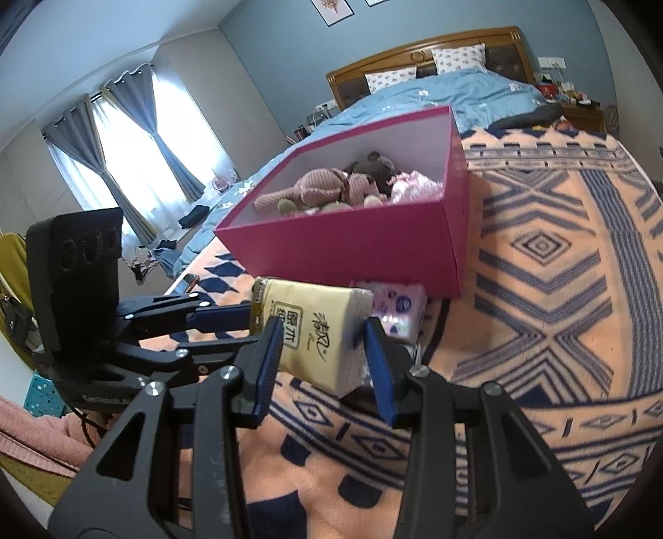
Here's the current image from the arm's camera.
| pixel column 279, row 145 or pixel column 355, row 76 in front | pixel column 355, row 76 |
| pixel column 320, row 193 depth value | 0.310 m |
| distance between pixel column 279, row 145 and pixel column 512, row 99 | 2.503 m |
